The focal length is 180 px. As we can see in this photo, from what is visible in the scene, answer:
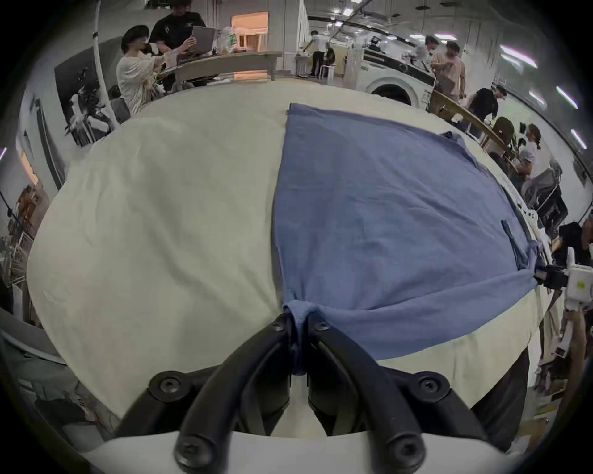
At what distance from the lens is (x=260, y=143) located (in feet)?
0.78

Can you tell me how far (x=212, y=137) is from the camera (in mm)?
244

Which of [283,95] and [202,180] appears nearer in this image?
[202,180]

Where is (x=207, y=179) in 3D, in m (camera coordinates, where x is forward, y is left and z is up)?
(0.193, 0.111, 0.072)

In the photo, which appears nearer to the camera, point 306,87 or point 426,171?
point 426,171

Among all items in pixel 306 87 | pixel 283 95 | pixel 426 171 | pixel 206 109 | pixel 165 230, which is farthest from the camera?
pixel 306 87

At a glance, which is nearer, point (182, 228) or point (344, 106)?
point (182, 228)

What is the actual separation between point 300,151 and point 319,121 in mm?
116

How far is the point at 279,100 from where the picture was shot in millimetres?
381

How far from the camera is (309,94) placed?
454 millimetres

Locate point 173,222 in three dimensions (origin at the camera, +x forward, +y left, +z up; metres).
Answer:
(0.159, 0.132, 0.017)

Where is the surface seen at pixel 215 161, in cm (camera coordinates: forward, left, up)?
(20.9, 11.0, 10.3)

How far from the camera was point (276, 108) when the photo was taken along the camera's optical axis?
1.096ft

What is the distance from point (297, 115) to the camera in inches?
11.59

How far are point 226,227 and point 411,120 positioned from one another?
68.5cm

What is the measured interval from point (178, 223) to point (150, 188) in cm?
9.2

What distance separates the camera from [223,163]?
208 millimetres

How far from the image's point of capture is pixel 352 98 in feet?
1.62

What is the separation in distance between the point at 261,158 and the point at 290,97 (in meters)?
0.36

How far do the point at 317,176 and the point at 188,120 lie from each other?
347 mm

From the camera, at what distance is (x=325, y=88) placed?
0.59 meters

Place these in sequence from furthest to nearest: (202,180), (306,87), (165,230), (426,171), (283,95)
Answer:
(306,87) → (283,95) → (426,171) → (202,180) → (165,230)

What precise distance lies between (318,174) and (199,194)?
0.477ft
